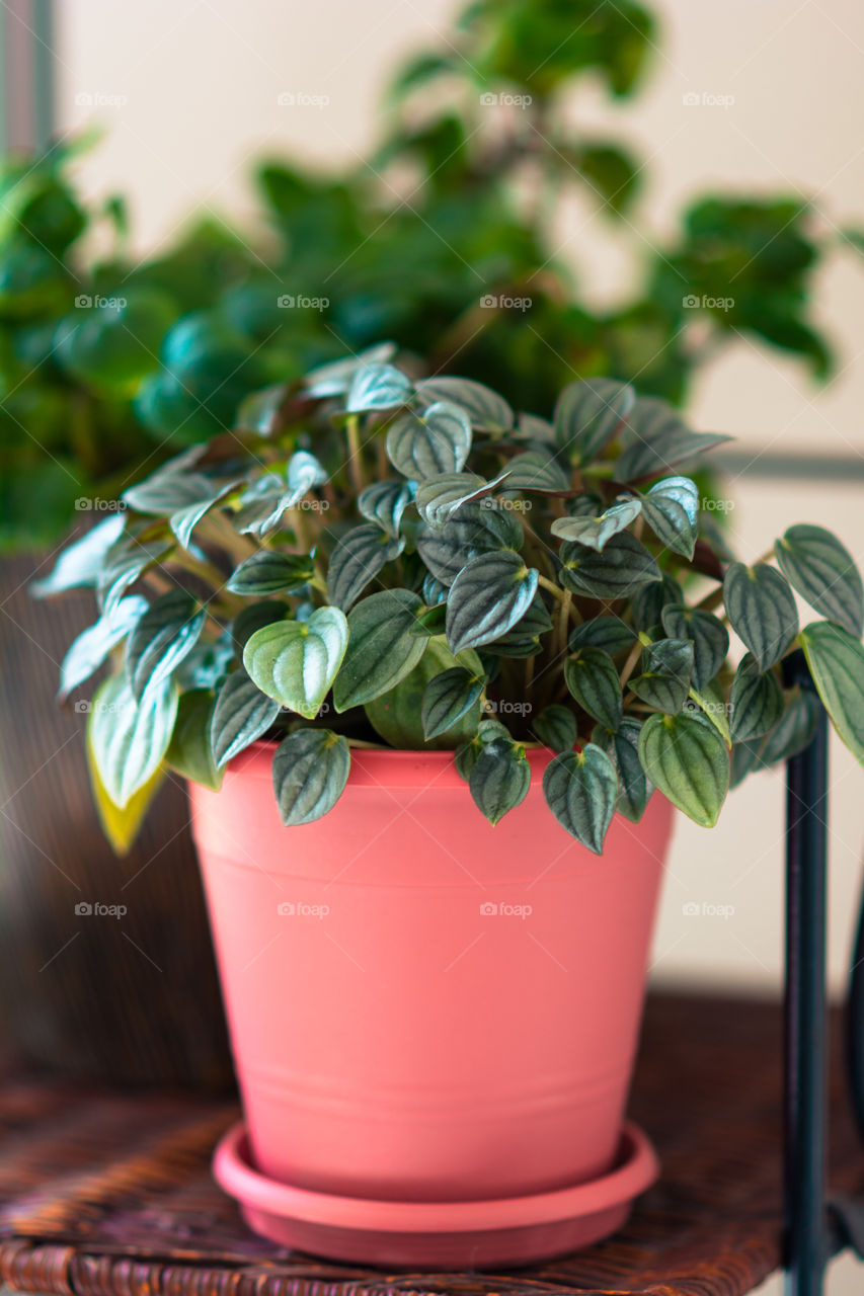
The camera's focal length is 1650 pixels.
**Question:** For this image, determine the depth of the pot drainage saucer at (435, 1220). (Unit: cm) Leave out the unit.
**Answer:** 51.2

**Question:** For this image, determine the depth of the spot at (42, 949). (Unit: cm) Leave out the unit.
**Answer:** 67.9

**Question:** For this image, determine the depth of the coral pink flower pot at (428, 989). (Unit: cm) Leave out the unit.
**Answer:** 51.1

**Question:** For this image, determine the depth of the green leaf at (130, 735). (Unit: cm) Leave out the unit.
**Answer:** 51.4

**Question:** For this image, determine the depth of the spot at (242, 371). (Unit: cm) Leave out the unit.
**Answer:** 62.5

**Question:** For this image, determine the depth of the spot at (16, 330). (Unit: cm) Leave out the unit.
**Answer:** 67.8

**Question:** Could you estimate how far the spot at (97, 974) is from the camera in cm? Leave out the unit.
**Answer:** 67.1

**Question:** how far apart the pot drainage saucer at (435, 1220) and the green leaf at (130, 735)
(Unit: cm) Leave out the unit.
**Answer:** 17.8

